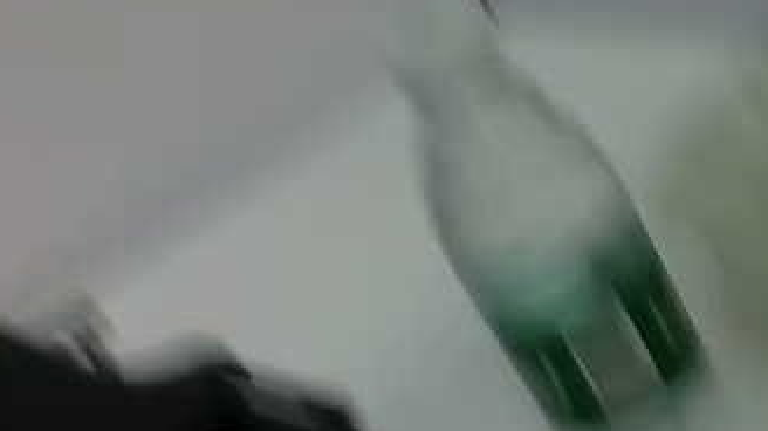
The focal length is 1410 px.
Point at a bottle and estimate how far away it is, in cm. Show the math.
Pixel: (560, 275)
Opposite edges: (453, 265), (614, 173)
Span in pixels = sqrt((614 - 453)^2 + (265 - 173)^2) = 185 px
Physical span ≈ 5.7 cm
Distance from the camera = focal length * physical span / span in pixels = 1410 * 5.7 / 185 = 43.4 cm
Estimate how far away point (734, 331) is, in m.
0.567
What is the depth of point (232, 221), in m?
0.900
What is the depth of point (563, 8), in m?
0.884
